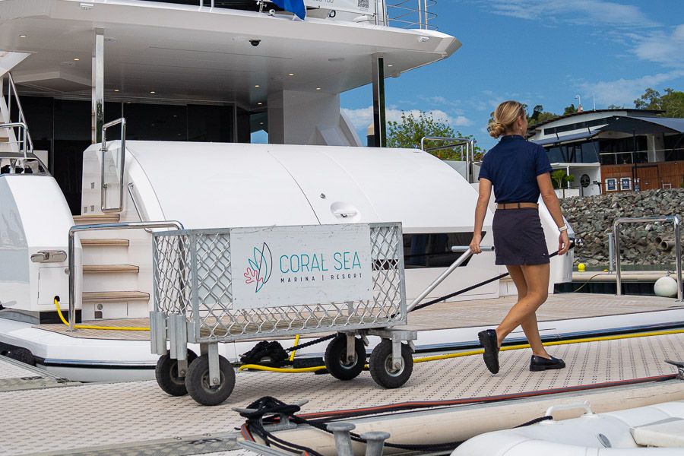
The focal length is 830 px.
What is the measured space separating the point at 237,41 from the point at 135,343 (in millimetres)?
5045

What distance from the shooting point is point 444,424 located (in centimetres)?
318

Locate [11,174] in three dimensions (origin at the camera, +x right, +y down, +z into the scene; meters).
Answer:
(-3.06, -0.50, 7.65)

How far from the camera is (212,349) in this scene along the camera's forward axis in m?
4.04

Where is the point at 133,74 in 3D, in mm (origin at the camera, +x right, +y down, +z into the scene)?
(-2812, -2065, 11125)

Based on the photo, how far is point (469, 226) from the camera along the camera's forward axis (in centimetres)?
838

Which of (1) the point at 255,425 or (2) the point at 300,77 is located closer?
(1) the point at 255,425

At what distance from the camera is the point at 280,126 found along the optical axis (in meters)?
12.2

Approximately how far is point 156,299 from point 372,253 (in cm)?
119

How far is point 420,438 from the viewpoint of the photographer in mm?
3150

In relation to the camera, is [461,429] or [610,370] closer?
[461,429]

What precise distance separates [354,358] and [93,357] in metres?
1.84

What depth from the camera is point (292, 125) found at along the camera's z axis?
12039 millimetres

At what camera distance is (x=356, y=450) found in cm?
299

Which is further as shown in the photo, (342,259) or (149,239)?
(149,239)

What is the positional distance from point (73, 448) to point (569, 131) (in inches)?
2266

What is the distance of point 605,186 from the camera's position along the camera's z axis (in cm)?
4259

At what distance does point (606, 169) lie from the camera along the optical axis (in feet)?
142

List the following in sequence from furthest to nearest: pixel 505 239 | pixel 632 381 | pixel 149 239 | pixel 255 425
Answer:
pixel 149 239 > pixel 505 239 > pixel 632 381 > pixel 255 425

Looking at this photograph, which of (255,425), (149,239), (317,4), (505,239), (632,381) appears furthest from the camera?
(317,4)

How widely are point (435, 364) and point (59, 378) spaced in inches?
90.6

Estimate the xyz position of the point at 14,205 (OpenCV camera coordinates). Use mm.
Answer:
(-2833, -194, 7145)

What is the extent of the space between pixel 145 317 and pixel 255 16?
3.72 meters
